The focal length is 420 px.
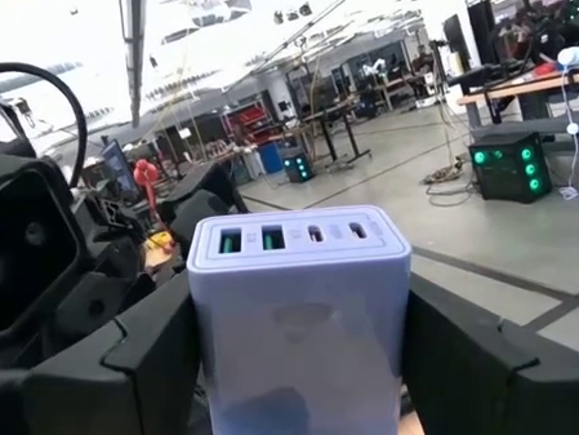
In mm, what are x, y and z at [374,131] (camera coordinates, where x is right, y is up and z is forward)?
(1236, 1269, 6228)

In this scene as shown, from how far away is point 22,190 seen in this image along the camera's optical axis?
13.7cm

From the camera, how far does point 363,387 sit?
98 millimetres

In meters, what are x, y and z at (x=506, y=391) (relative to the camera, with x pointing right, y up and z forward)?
(0.032, -0.026, 0.064)

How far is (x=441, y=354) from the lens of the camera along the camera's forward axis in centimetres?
8.1

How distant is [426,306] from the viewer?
0.086 meters

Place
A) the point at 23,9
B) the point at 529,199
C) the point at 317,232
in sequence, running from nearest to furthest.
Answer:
the point at 317,232 < the point at 529,199 < the point at 23,9

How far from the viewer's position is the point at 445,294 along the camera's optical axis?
0.291ft

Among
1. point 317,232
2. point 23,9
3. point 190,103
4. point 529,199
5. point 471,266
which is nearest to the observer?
point 317,232

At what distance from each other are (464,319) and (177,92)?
5.759 meters

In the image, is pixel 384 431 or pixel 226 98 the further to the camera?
pixel 226 98

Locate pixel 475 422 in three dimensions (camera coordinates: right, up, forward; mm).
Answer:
(31, -34, 71)

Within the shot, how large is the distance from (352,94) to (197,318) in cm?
620.0

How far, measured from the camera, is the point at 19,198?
0.137 m

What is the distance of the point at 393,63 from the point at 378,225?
6373 millimetres

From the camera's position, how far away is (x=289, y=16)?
566.5 centimetres

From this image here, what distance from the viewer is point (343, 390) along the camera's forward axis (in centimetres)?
9.8

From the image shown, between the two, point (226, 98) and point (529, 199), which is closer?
point (529, 199)

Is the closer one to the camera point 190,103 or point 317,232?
point 317,232

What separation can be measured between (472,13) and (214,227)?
172.05 inches

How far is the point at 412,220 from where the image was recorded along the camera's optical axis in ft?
12.209

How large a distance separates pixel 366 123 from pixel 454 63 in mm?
2174

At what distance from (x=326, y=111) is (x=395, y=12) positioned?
1.600 metres
